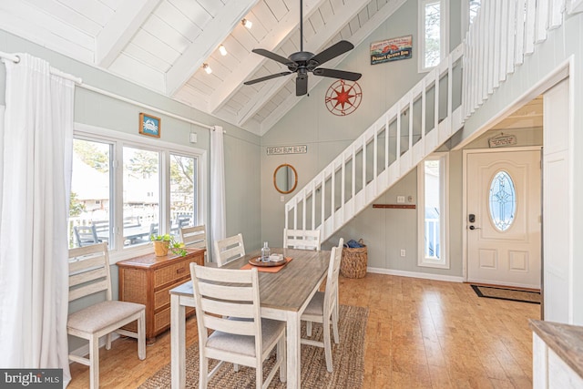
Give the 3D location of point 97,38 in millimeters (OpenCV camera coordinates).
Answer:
(-1812, -1458, 2488)

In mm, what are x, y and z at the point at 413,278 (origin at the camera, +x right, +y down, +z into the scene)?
(2073, 1428, 4531)

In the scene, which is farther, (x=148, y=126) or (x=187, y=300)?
(x=148, y=126)

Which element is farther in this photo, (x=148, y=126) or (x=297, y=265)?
(x=148, y=126)

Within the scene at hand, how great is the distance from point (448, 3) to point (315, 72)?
11.5 feet

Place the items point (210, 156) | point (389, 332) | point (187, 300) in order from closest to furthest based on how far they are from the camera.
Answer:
1. point (187, 300)
2. point (389, 332)
3. point (210, 156)

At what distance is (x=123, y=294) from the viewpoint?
2682 millimetres

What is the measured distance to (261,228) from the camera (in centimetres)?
562

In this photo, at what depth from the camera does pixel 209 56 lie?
324cm

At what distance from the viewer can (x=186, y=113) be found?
361 centimetres

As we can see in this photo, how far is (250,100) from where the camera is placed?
4.72 m

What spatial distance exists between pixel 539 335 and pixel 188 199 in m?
3.80

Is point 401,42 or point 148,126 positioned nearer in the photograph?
point 148,126

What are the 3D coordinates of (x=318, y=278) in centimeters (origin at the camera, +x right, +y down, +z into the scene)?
(21, 66, 208)

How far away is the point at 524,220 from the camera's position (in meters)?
3.98

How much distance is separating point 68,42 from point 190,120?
1489mm

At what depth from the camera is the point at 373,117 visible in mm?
4836

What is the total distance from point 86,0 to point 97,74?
0.58 m

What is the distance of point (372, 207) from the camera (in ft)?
15.8

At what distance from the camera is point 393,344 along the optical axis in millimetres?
2566

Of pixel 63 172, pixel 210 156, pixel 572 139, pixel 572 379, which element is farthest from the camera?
pixel 210 156

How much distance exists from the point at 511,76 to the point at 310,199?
11.8ft

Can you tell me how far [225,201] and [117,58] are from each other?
2.38 m
